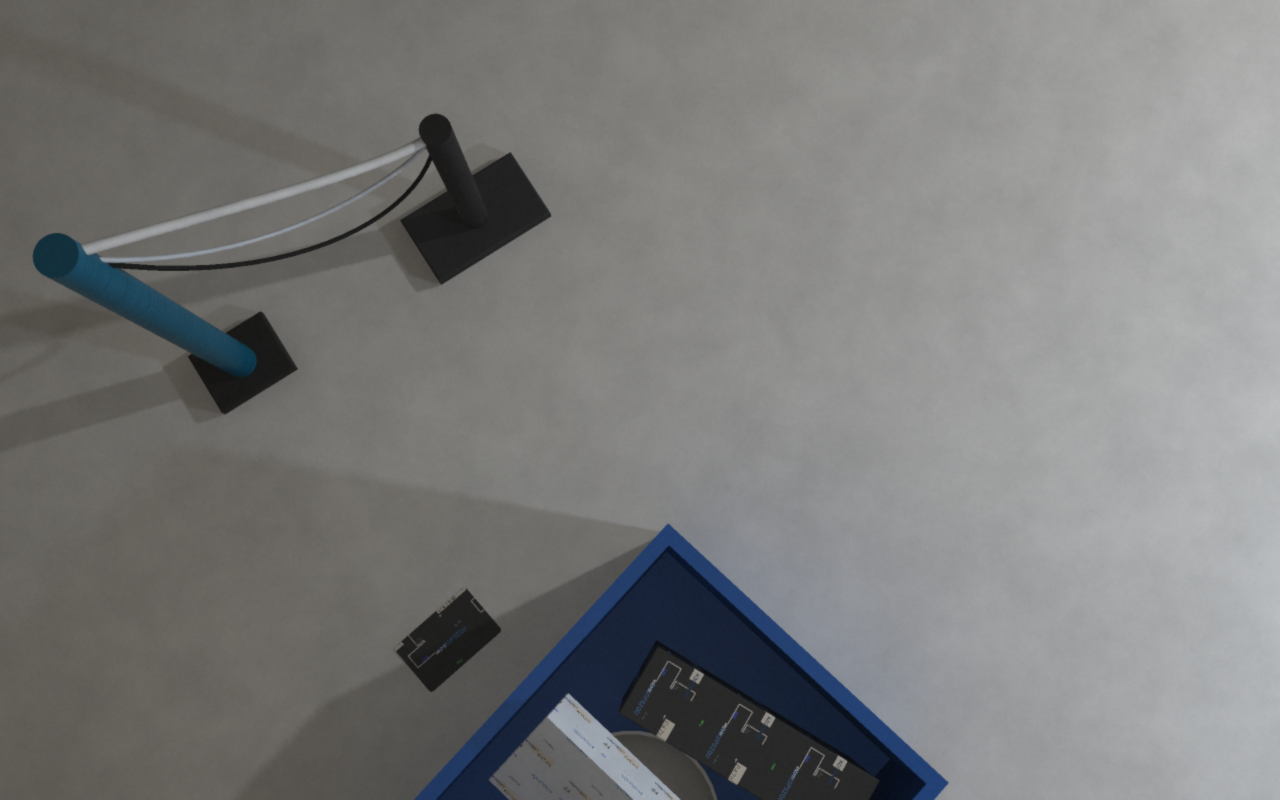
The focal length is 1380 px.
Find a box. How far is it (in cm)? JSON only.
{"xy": [738, 734], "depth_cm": 109.6}
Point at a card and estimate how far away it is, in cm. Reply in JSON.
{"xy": [447, 639], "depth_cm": 127.4}
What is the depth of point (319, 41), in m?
1.356
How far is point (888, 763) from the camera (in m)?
1.246
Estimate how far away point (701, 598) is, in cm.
127.5
